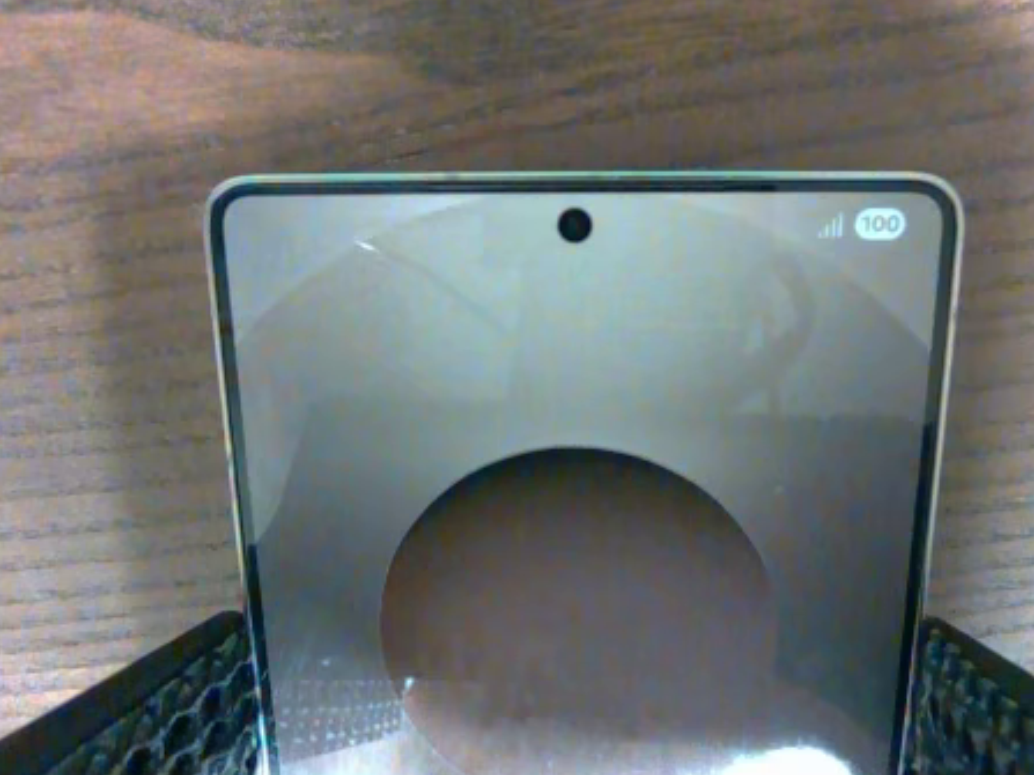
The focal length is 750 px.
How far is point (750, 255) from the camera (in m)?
0.078
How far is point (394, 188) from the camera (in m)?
0.080
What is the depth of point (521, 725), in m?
0.090
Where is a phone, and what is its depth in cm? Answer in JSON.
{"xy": [584, 378], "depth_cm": 8.1}
